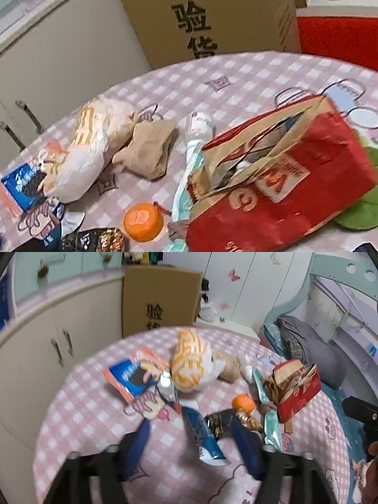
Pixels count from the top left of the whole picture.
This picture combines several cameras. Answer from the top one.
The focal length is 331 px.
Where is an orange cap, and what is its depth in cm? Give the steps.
Pixel: (142, 222)
Edges: (143, 203), (143, 242)
Apparent size = 242 − 203 = 39 px
True size ≈ 3.0 cm
Distance = focal length × true size ÷ apparent size = 331 × 3.0 ÷ 39 = 25.5 cm
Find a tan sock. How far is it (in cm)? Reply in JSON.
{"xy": [150, 147], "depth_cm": 27.2}
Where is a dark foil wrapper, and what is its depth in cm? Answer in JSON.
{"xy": [102, 248], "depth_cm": 22.5}
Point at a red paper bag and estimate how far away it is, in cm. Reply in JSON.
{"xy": [281, 190], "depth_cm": 18.3}
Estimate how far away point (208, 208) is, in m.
0.198
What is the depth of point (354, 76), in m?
0.303
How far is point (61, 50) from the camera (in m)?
0.771
